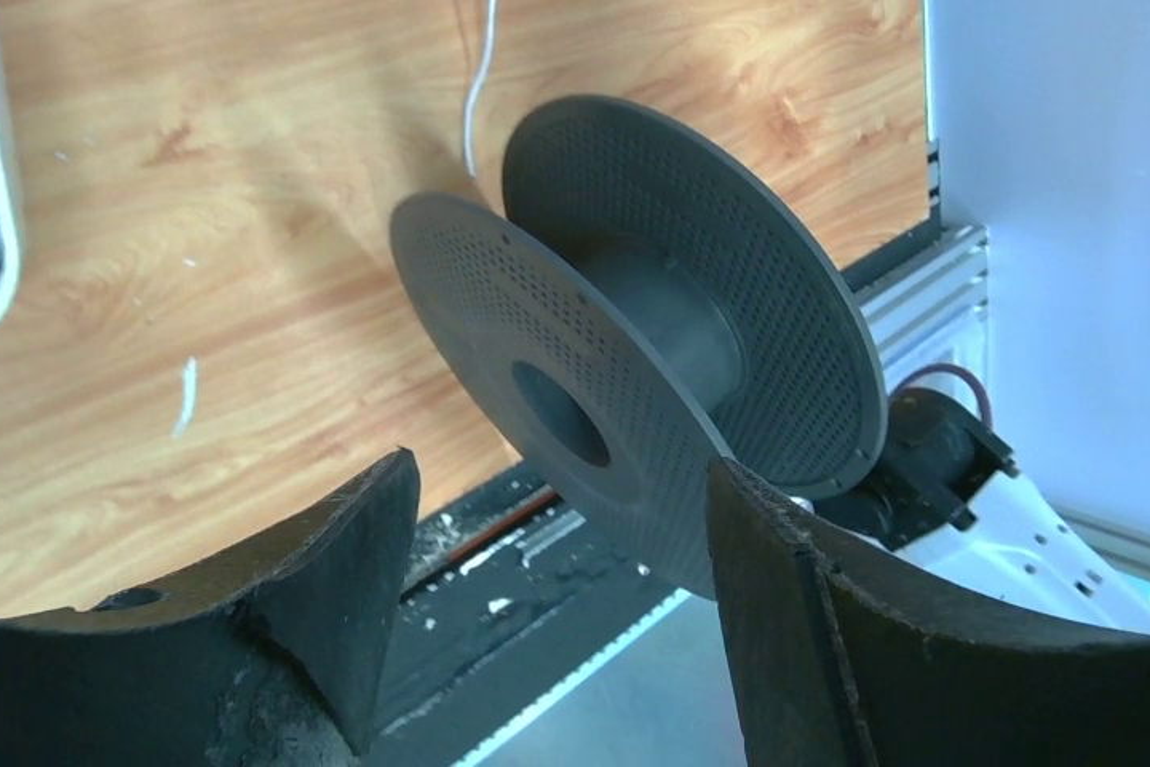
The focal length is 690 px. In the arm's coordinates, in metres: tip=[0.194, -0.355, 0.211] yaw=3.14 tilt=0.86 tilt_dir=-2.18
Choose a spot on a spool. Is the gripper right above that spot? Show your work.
Spool: pixel (724, 336)
Where the gripper would land: (313, 346)
Offset right in the picture ≈ 0.107 m
Offset up in the picture ≈ 0.015 m
Picture right, in the arm's axes = (cos(yaw), sin(yaw)) = (cos(3.14), sin(3.14)) = (-1.000, 0.002)
Picture up, in the arm's axes = (-sin(yaw), cos(yaw)) = (-0.002, -1.000)
Move = offset right × picture right + offset up × picture up = 0.107 × (-1.000, 0.002) + 0.015 × (-0.002, -1.000) = (-0.107, -0.015) m
Goal = tip + move = (0.194, -0.355) + (-0.107, -0.015) = (0.087, -0.370) m
Length of the move = √((-0.107)² + (-0.015)²) = 0.108 m
Lined up (within 0.02 m)? 0.108 ≥ 0.02, so no
